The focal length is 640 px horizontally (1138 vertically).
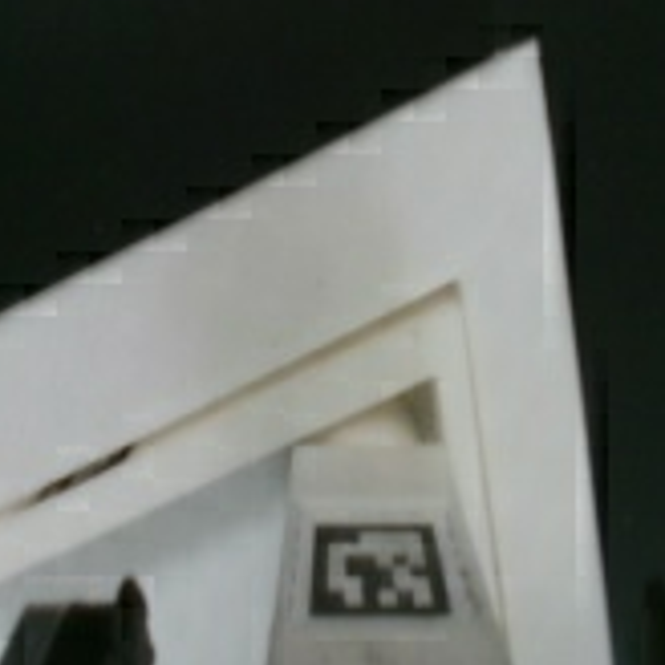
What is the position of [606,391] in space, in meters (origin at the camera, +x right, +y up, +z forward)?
(0.067, -0.008, 0.156)

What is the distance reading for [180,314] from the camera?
12.7cm

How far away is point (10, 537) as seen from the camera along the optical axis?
134 mm

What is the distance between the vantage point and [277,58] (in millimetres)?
148

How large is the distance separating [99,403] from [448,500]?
0.070 meters

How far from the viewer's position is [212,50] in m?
0.148

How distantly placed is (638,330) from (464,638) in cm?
9.5

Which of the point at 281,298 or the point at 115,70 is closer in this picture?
the point at 281,298

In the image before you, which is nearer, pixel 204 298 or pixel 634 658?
pixel 204 298

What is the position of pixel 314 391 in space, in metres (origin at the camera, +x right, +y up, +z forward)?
(-0.004, -0.007, 0.129)

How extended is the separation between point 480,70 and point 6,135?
0.108m

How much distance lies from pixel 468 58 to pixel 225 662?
0.340ft

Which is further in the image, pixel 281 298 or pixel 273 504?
pixel 273 504

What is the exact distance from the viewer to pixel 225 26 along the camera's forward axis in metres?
0.148

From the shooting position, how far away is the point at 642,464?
15.8 centimetres

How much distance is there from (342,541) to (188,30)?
3.21 inches

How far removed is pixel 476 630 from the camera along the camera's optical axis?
0.084 m

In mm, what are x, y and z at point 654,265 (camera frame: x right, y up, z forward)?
(78, 9, 152)

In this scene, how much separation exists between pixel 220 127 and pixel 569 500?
0.090m

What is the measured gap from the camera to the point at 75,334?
0.128 metres

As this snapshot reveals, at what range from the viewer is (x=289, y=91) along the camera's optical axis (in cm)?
14.9
